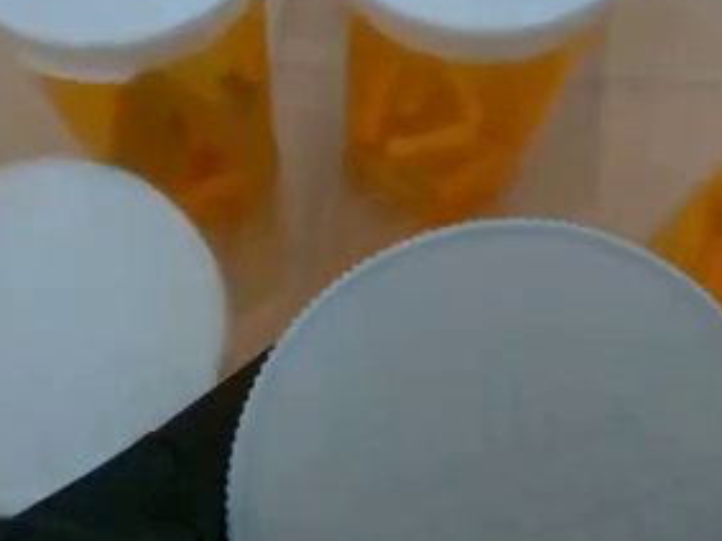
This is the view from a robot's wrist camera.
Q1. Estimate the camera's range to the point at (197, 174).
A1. 6.2 inches.

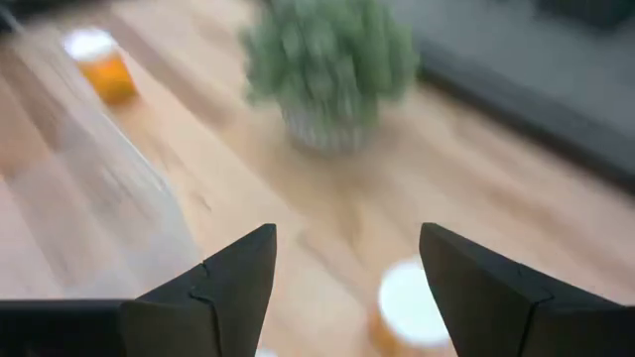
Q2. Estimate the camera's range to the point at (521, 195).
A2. 11.7 inches.

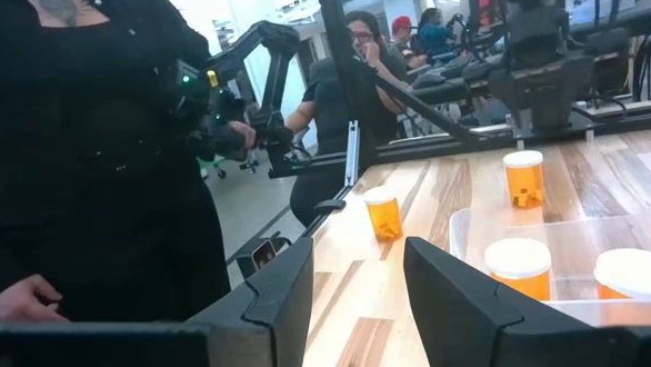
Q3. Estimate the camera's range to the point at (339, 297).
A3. 16.1 inches.

